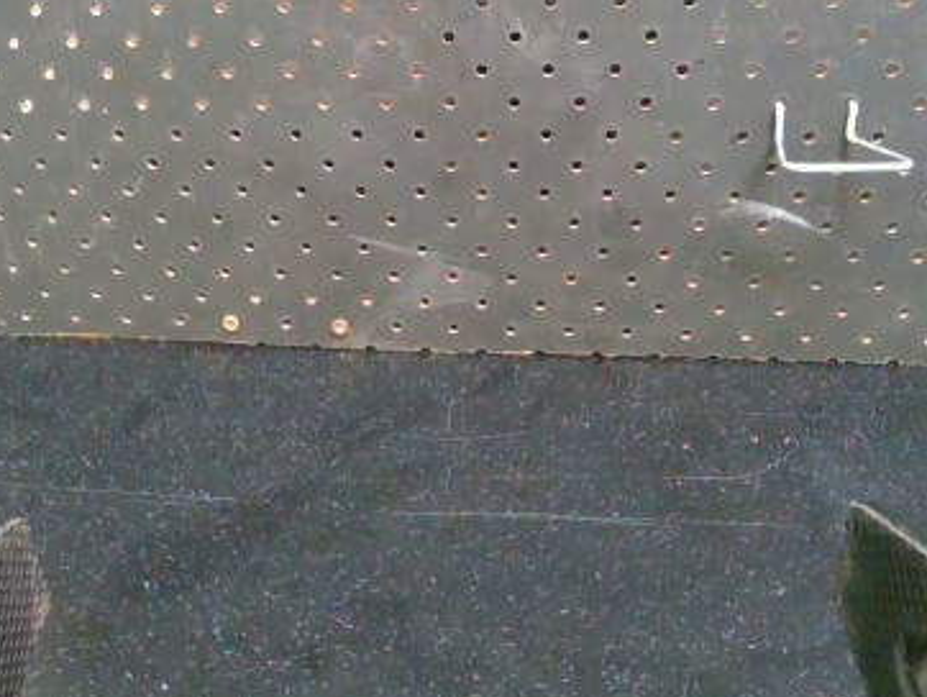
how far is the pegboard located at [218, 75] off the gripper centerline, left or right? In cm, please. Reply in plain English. The lateral shift required before the jaws line up with the pegboard located at [218, 75] is 10.0 cm to the left.
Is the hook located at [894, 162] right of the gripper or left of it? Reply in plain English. The side of the gripper that the hook located at [894, 162] is on is the right.
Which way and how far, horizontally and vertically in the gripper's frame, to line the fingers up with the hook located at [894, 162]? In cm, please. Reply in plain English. The sideways and vertical offset from the gripper's axis to the hook located at [894, 162] is 17.1 cm to the right and 3.8 cm down.
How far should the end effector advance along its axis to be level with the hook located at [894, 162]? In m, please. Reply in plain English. Moving straight along its axis, the tool tip reaches the level of the hook located at [894, 162] after 0.249 m.
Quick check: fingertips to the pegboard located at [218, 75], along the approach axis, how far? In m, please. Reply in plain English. The along-axis distance from the fingertips to the pegboard located at [218, 75] works out to 0.262 m.
